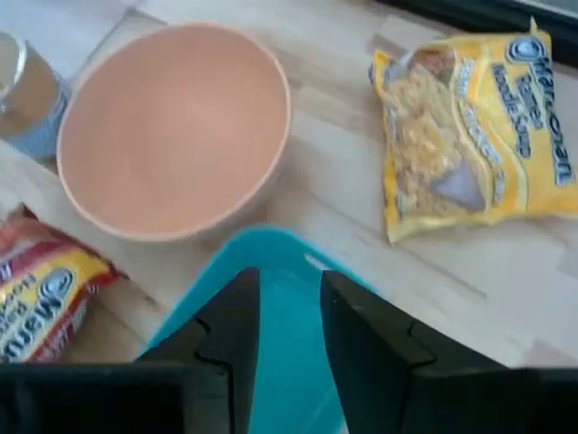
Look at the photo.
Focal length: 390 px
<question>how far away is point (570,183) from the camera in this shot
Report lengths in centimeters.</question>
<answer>23.7 cm from the camera.</answer>
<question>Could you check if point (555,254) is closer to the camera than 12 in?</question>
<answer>Yes.</answer>
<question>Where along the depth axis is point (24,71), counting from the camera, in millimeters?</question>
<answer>It's 211 mm away.</answer>
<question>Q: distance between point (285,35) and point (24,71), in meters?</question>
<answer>Estimated: 0.206 m.</answer>
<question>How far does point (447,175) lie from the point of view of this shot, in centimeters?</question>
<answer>That's 23.7 cm.</answer>
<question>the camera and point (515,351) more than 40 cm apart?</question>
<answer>No.</answer>
